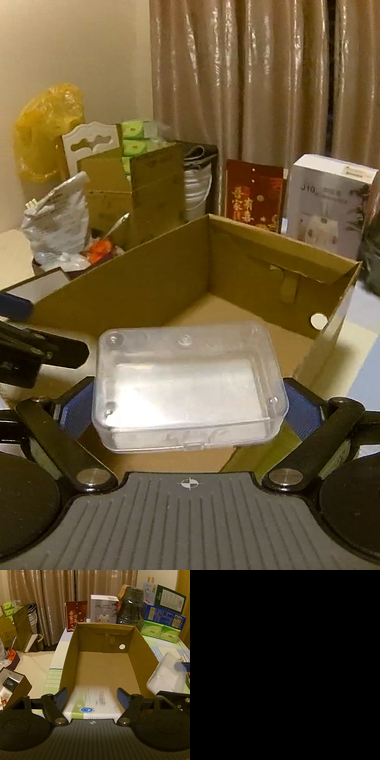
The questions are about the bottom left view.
Question: Distance from the cardboard box at (x=103, y=658) to the tabletop at (x=167, y=649) (cm)?
Answer: 38.8 centimetres

Question: The tabletop at (x=167, y=649) is how far from the camera (cm)?
Answer: 50.4 centimetres

Question: Distance of the cardboard box at (x=103, y=658) from camera < 30 centimetres? Answer yes or no.
Answer: No

Question: What's the extra depth of the spot at pixel (x=4, y=644) beyond the spot at pixel (x=125, y=676) (cm)?
Answer: 41.1 centimetres

Question: Please tell me the depth of the spot at pixel (x=97, y=677) as seen from the camera. Report lengths in cm.
Answer: 35.4 centimetres

Question: Range to the spot at pixel (x=133, y=669) (cm)?
Answer: 38.4 centimetres

Question: Kindly provide the distance between the spot at pixel (x=133, y=669) and the spot at pixel (x=125, y=676). Report lengths in cm.
Answer: 5.1 centimetres

Question: How much farther off is the spot at pixel (x=130, y=574) than the spot at pixel (x=15, y=647) (cm)?
Answer: 16.6 centimetres

